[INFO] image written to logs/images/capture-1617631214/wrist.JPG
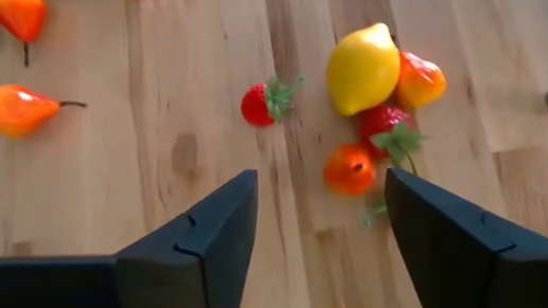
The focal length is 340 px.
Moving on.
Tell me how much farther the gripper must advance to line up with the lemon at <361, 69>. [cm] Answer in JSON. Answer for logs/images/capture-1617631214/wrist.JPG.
{"result_cm": 9.8}
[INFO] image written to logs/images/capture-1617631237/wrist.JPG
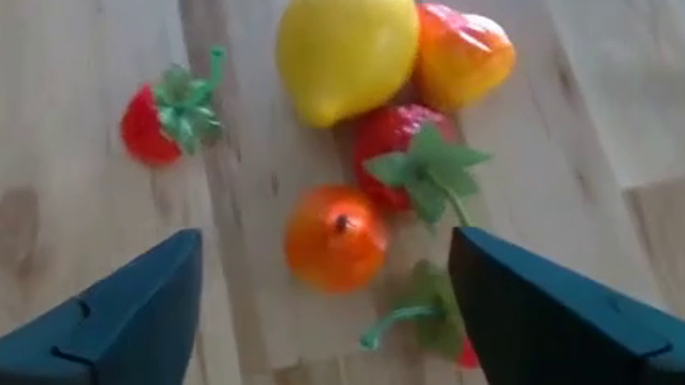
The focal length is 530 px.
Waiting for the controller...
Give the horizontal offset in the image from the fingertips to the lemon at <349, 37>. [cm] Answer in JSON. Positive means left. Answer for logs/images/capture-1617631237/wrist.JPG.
{"left_cm": -0.8}
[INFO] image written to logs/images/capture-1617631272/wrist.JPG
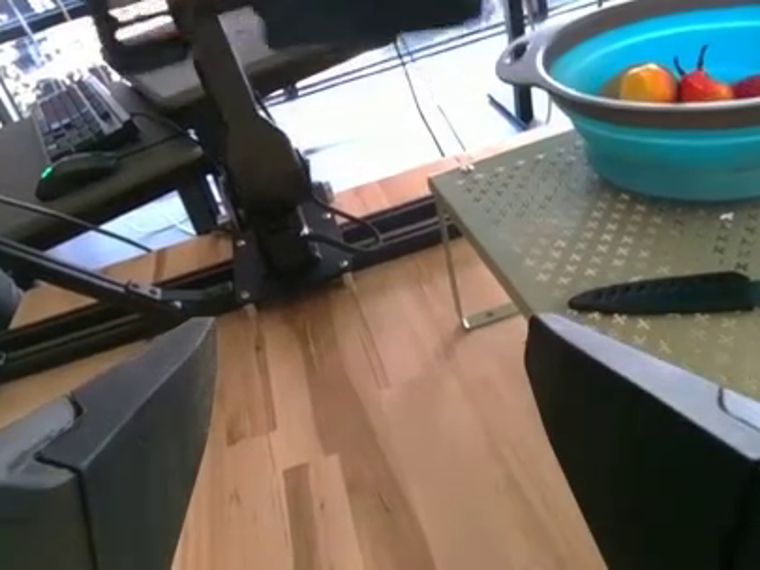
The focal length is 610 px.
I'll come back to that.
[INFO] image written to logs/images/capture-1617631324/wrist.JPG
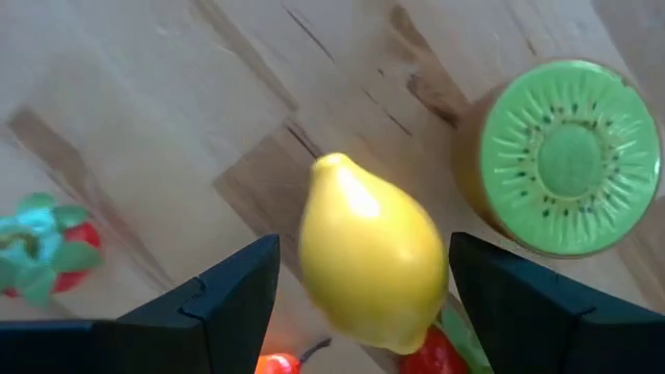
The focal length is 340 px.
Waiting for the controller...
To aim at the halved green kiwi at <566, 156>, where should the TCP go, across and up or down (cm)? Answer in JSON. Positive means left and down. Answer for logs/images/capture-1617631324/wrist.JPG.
{"left_cm": -4.4, "down_cm": -3.4}
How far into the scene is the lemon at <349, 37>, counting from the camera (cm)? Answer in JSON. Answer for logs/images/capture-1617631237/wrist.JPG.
{"result_cm": 15.3}
